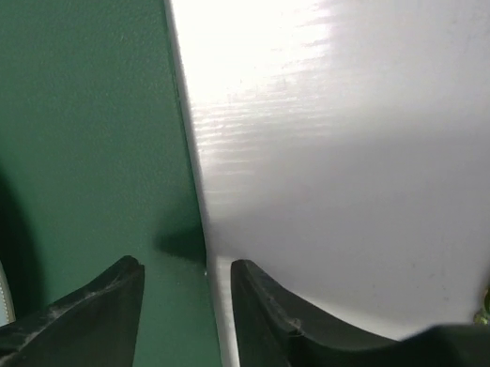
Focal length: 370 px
<question>To get my fingers lined up with the dark green placemat at pixel (41, 98), which way and how far do I move sideways? Roughly is fine.</question>
<answer>6 cm to the left</answer>
<question>How far does the dark green placemat at pixel (41, 98) lie from the point of view of this shot? Roughly is fine.</question>
<answer>15 cm</answer>
